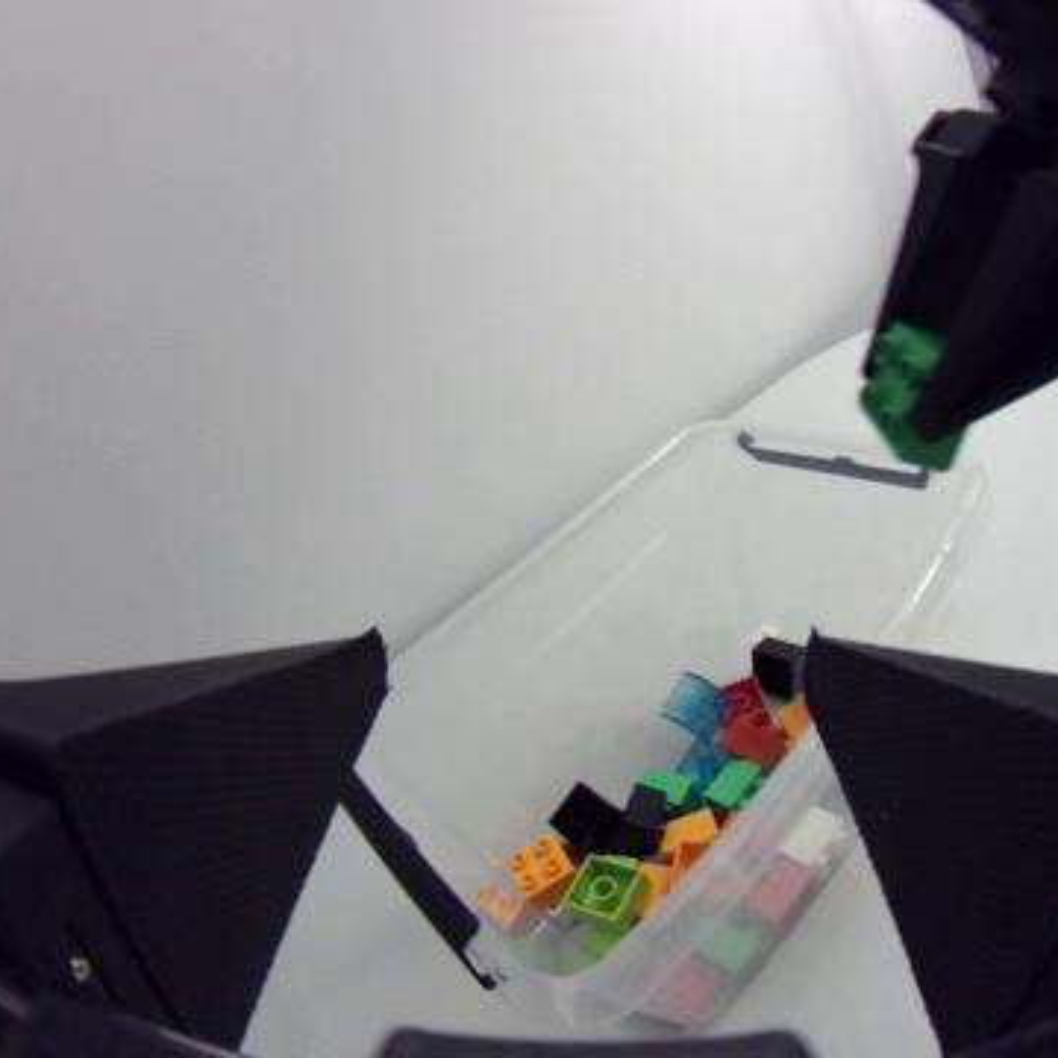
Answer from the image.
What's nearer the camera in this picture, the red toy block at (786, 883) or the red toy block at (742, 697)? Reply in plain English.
Of the red toy block at (786, 883) and the red toy block at (742, 697), the shallower in depth is the red toy block at (786, 883).
